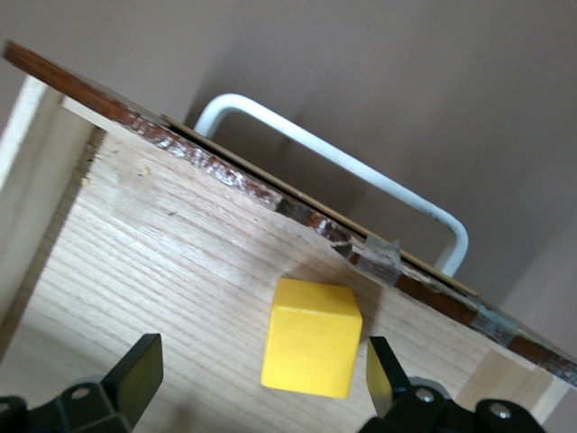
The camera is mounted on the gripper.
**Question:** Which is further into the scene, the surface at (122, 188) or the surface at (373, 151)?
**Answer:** the surface at (373, 151)

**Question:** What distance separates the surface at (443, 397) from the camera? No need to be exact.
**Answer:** 104 mm

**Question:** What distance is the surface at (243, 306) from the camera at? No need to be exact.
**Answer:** 240 mm

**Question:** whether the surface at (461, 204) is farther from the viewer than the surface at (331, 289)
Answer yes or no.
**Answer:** yes

